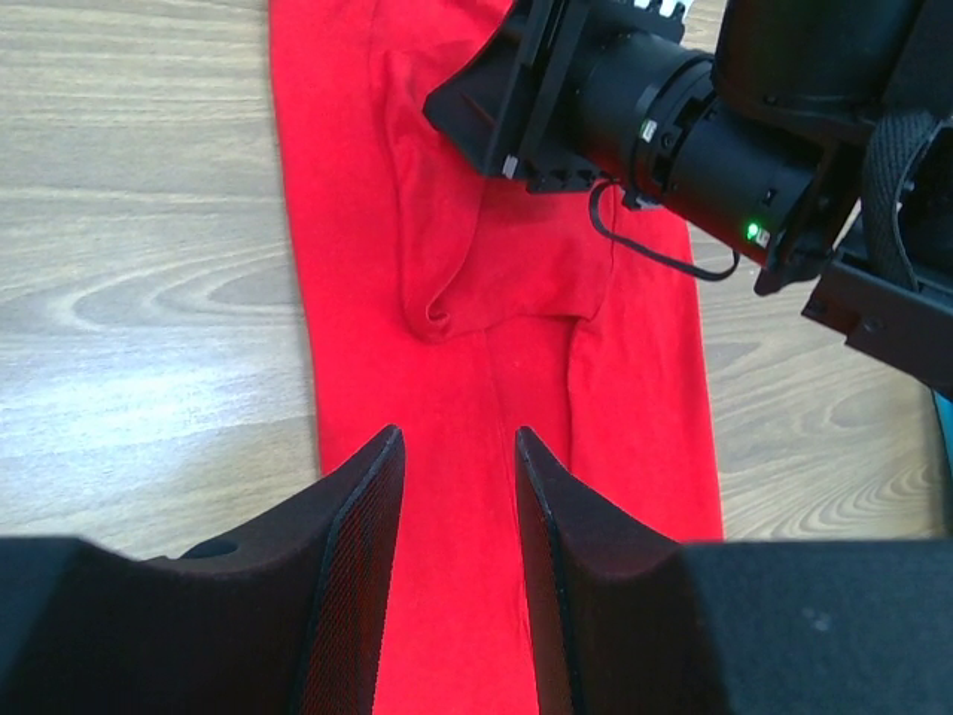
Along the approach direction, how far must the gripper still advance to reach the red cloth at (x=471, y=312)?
154 mm in the pointing direction.
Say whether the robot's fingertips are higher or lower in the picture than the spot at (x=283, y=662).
In the picture, the robot's fingertips appear higher than the spot at (x=283, y=662).
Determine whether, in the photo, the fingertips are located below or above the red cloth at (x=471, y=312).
The fingertips appear below the red cloth at (x=471, y=312) in the photo.
